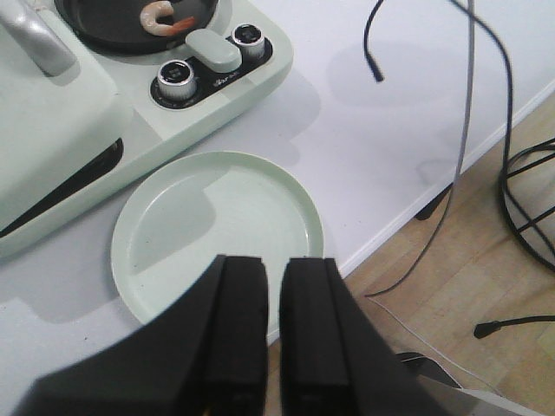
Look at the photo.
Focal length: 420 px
Input: Tell me the distance between the point at (x=34, y=378) and the point at (x=473, y=204).
A: 2474 millimetres
B: 1263 millimetres
Output: B
Input: So how far away from us is the point at (x=444, y=124) in this picture?
A: 276 millimetres
B: 480 millimetres
Output: B
Input: What depth would a depth sensor at the camera report for the point at (x=473, y=204)?
A: 701 millimetres
B: 4606 millimetres
C: 2459 millimetres
D: 1313 millimetres
Output: D
